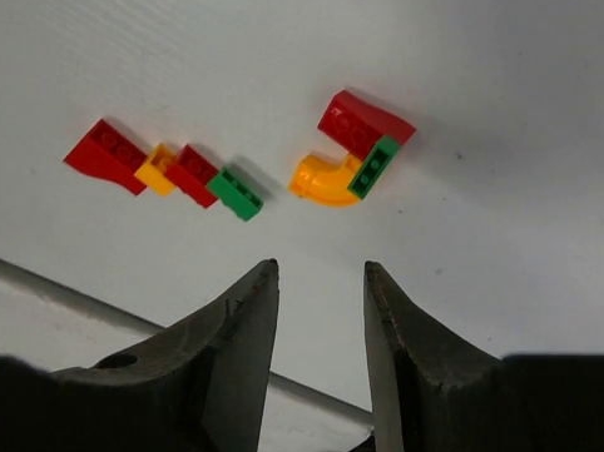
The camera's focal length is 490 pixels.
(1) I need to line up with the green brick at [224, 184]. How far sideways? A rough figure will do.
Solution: left: 42 mm
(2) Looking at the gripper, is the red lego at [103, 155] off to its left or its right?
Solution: left
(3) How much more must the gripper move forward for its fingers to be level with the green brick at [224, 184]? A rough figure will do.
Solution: 60 mm
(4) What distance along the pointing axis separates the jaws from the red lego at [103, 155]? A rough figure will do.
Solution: 66 mm
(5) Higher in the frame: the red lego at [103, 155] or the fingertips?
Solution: the red lego at [103, 155]
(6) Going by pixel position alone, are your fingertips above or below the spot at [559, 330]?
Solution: above
